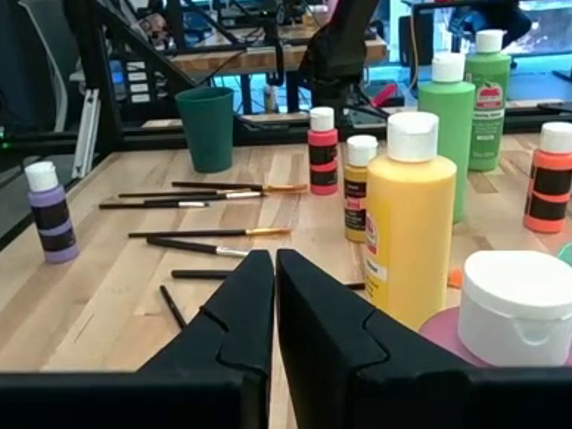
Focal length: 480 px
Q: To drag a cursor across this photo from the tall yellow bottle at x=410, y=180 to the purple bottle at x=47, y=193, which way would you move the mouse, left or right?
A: left
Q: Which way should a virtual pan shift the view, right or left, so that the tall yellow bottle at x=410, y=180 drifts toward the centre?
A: right
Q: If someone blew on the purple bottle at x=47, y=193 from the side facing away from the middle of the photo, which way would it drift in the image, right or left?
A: right
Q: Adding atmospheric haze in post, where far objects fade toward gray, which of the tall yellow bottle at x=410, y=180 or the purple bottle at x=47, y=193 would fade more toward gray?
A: the purple bottle
